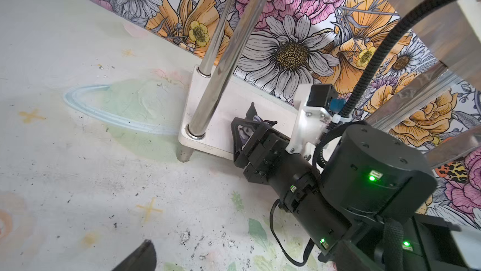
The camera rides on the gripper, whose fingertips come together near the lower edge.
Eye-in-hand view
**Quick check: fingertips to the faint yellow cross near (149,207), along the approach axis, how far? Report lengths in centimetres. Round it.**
13 cm more.

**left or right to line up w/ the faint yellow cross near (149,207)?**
Should be left.

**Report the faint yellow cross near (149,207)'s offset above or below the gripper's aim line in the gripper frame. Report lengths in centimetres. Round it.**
Move 9 cm down.

